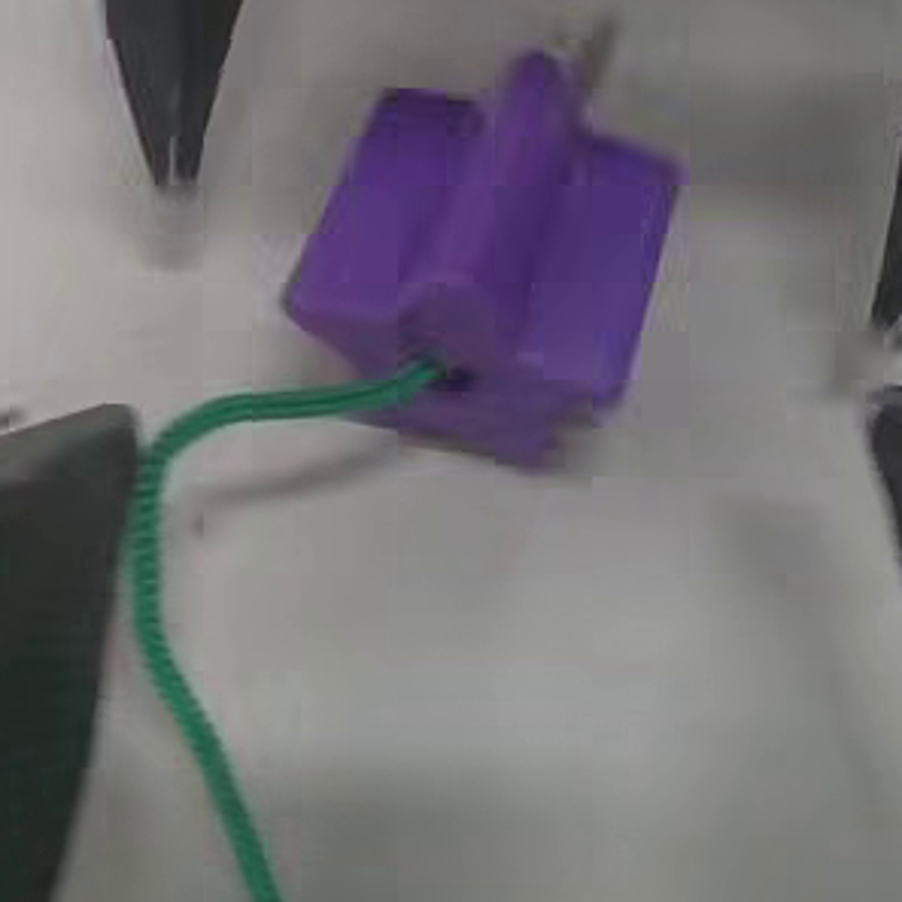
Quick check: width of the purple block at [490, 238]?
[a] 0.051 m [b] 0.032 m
b
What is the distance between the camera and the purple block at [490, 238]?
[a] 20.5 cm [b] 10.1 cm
b
